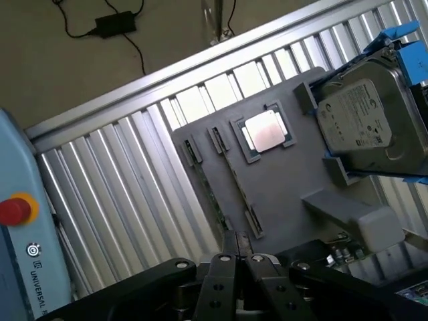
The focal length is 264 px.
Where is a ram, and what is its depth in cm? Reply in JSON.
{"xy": [208, 191], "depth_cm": 32.7}
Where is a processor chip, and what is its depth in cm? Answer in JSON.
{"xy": [267, 130], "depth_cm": 31.3}
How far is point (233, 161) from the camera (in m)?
0.328
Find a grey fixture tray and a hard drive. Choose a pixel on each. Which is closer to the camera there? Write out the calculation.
Grey fixture tray: pixel (287, 194), depth ≈ 32.9 cm
Hard drive: pixel (364, 120), depth ≈ 23.2 cm
Depths: 23.2 < 32.9
Closer to the camera: hard drive
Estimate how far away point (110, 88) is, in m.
1.193
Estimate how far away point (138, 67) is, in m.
1.184
